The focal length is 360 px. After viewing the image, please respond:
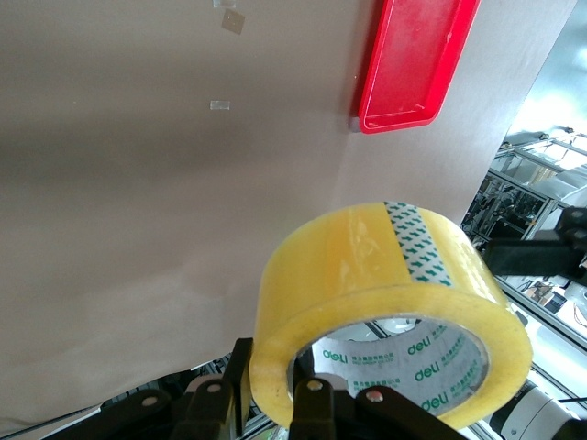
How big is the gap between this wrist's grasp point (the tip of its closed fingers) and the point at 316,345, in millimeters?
35

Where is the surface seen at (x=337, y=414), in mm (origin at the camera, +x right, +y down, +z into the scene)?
(12, 59, 108)

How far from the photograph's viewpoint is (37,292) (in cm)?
51.6

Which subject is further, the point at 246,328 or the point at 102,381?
the point at 246,328

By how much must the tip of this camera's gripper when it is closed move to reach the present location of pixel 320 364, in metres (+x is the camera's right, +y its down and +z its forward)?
(0.023, 0.010, 0.019)

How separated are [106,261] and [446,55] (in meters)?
0.791

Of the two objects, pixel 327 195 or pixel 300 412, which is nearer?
pixel 300 412

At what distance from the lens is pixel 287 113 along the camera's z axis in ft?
2.007

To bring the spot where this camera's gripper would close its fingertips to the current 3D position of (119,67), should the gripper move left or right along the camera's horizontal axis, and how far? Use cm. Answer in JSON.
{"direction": "left", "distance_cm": 20.2}

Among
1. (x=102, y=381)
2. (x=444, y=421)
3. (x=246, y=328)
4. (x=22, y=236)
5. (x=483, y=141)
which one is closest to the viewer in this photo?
(x=444, y=421)

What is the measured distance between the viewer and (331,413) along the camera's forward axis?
0.101 metres

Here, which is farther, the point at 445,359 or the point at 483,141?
the point at 483,141

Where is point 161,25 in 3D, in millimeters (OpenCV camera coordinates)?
(-163, -241, 426)

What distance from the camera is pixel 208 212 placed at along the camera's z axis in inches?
24.67

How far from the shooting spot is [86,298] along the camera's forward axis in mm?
572

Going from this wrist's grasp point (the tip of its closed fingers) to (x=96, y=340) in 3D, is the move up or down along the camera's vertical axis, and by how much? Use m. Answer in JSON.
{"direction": "down", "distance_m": 0.147}

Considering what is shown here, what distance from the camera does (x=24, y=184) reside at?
1.413 ft

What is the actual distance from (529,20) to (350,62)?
0.631 metres

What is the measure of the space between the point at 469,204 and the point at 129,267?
1254 millimetres

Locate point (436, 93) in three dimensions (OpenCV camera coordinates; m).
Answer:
(0.325, -0.302, 0.821)

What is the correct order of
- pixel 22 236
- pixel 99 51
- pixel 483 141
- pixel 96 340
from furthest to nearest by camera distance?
pixel 483 141 → pixel 96 340 → pixel 22 236 → pixel 99 51

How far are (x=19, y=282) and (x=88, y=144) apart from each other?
0.738 ft

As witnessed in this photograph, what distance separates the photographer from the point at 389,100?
0.752 m

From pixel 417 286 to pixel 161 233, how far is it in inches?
21.51

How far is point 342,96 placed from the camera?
669 millimetres

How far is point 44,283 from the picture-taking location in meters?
0.515

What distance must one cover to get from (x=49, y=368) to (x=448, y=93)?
1.025 m
